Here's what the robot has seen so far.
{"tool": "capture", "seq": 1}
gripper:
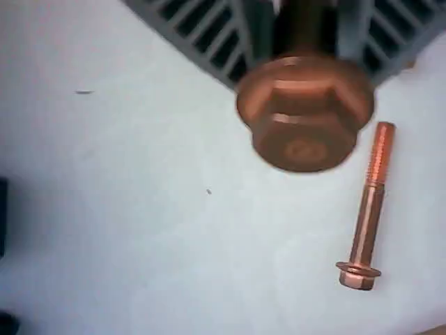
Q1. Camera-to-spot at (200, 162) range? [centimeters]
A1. 31.3 centimeters

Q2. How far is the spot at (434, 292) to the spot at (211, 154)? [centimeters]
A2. 22.9 centimeters

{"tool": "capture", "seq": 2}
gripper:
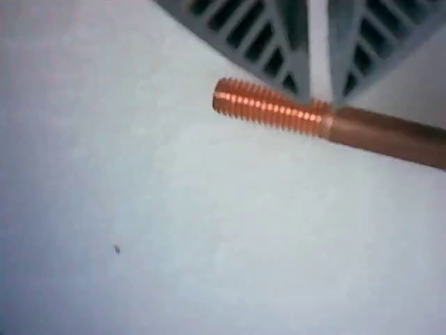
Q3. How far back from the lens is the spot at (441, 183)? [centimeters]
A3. 19.4 centimeters

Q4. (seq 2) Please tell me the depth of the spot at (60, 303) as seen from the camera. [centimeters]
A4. 16.2 centimeters

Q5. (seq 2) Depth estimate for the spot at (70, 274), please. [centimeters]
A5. 16.8 centimeters

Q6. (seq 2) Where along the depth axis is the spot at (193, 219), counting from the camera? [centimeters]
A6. 18.2 centimeters

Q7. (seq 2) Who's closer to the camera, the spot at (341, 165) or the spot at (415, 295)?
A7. The spot at (415, 295)

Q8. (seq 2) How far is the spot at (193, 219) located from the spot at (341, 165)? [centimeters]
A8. 9.8 centimeters

